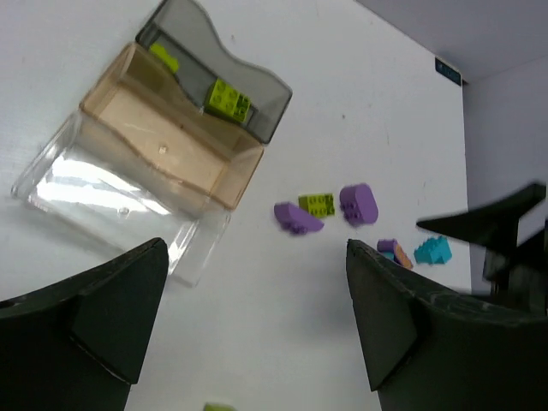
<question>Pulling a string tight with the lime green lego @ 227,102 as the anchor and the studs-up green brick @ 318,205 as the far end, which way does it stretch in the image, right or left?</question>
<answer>right</answer>
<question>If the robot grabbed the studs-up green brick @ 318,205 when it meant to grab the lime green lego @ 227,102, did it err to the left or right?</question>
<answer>right</answer>
